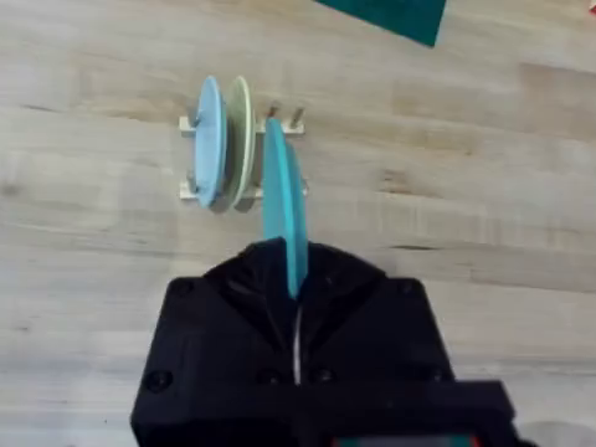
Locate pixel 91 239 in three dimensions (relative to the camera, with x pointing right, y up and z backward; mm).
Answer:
(-197, -15, -431)

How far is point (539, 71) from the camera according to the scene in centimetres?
55.5

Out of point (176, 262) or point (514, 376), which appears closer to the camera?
point (176, 262)

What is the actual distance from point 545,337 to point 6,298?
21.68 inches

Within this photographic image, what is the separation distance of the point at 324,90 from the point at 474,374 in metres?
0.34

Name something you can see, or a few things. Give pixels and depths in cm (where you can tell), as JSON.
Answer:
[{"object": "dish rack", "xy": [297, 119], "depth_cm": 47.2}, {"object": "paler light-blue plate", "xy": [209, 139]}, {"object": "cream plate", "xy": [245, 138], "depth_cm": 35.2}]

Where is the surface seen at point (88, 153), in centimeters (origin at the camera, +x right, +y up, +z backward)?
(-20.5, 6.9, -44.1)

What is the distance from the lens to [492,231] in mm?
513

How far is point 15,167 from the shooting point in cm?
42.6

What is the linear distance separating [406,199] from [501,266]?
0.428ft

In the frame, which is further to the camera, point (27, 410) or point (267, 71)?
point (267, 71)

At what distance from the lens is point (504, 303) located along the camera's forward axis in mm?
504

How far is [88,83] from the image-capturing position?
45.0 cm

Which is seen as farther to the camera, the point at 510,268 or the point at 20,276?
the point at 510,268

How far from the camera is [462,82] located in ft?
1.75

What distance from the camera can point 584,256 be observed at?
20.92 inches

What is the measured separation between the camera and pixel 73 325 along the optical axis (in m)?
0.42
